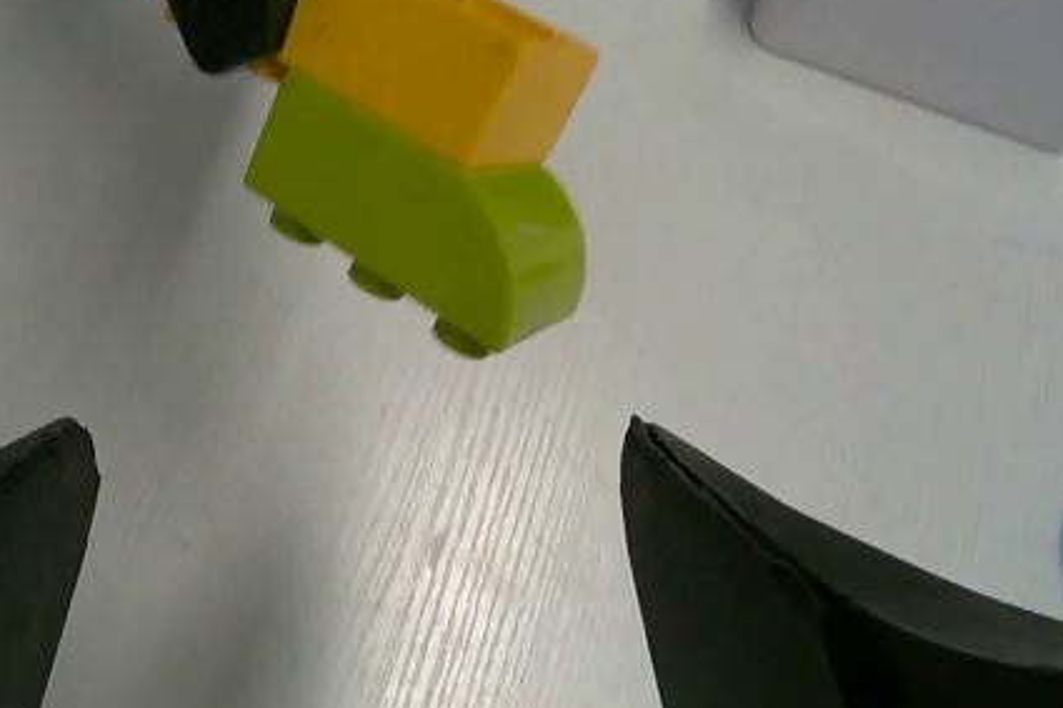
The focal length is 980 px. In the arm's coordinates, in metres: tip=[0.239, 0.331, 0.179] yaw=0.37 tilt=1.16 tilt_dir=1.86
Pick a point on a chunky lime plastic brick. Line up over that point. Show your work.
Chunky lime plastic brick: at (483, 246)
Going straight down, the gripper lands at: (279, 527)
Offset right in the image ≈ 0.012 m
Offset up in the image ≈ 0.023 m
Image right, in the arm's axes = (cos(yaw), sin(yaw)) = (cos(0.37), sin(0.37)) = (0.932, 0.362)
Image up, in the arm's axes = (-sin(yaw), cos(yaw)) = (-0.362, 0.932)
Move = offset right × image right + offset up × image up = 0.012 × (0.932, 0.362) + 0.023 × (-0.362, 0.932) = (0.003, 0.026) m
New position = tip + move = (0.239, 0.331) + (0.003, 0.026) = (0.242, 0.357) m
Length of the move = √(0.003² + 0.026²) = 0.026 m
Lined up before the move (within 0.02 m)? 0.026 ≥ 0.02, so no
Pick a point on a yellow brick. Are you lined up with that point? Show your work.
Yellow brick: at (461, 71)
Going straight down, the gripper lands at: (279, 527)
Offset right in the image ≈ 0.007 m
Offset up in the image ≈ 0.043 m
Image right, in the arm's axes = (cos(yaw), sin(yaw)) = (cos(0.37), sin(0.37)) = (0.932, 0.362)
Image up, in the arm's axes = (-sin(yaw), cos(yaw)) = (-0.362, 0.932)
Move = offset right × image right + offset up × image up = 0.007 × (0.932, 0.362) + 0.043 × (-0.362, 0.932) = (-0.009, 0.043) m
New position = tip + move = (0.239, 0.331) + (-0.009, 0.043) = (0.230, 0.374) m
Length of the move = √((-0.009)² + 0.043²) = 0.044 m
Lined up (within 0.02 m)? 0.044 ≥ 0.02, so no
